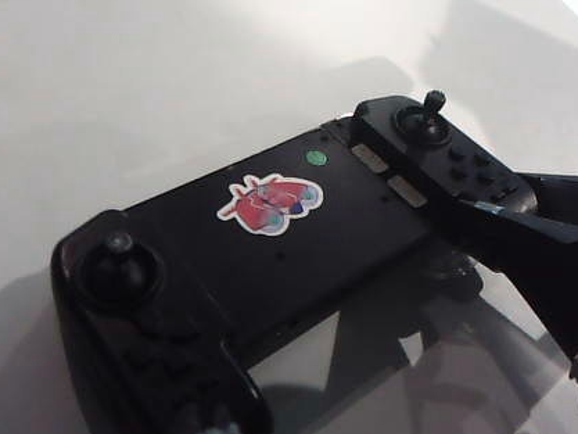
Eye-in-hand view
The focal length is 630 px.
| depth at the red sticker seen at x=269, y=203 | 280 millimetres |
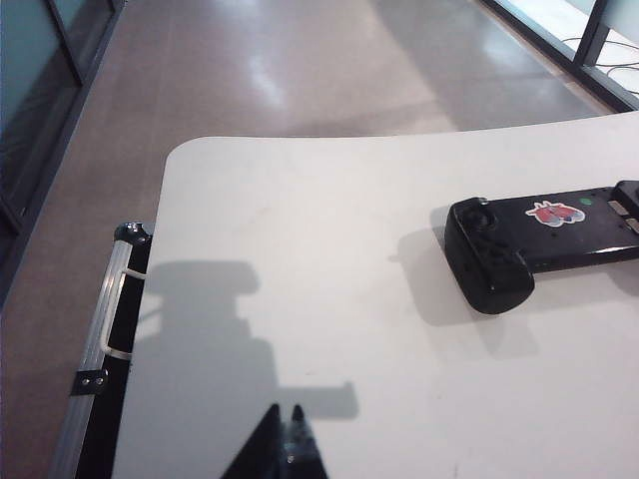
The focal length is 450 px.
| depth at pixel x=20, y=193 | 1482 millimetres |
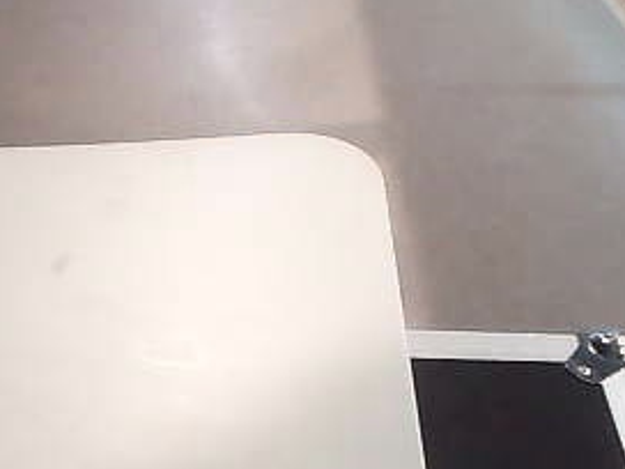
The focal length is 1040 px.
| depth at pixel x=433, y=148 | 2064 millimetres |
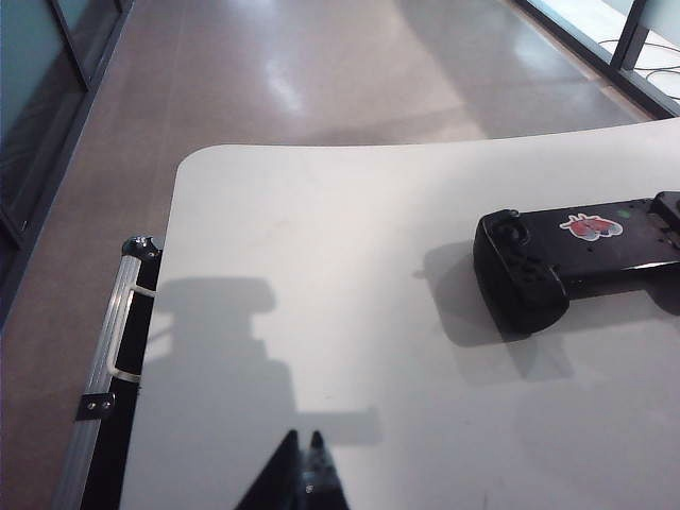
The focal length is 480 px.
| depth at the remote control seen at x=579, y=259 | 381 millimetres |
